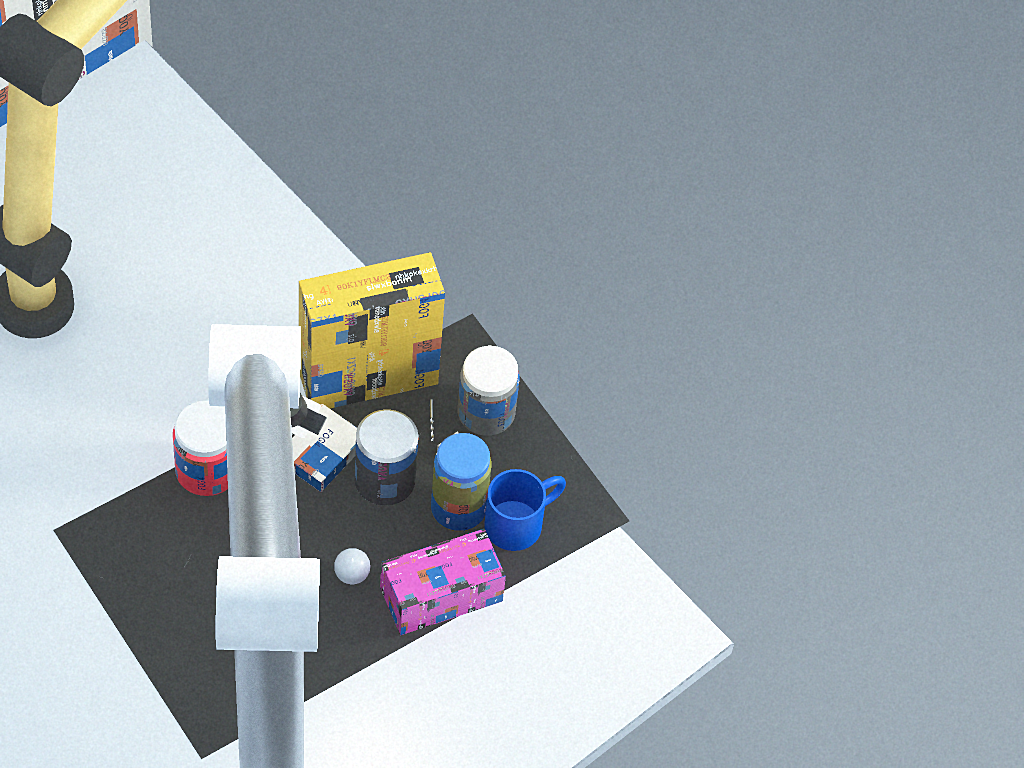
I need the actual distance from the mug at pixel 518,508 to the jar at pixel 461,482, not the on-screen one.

Best guess: 0.14 m.

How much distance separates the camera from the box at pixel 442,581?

Its depth is about 3.40 m.

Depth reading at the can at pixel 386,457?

It's about 3.44 m away.

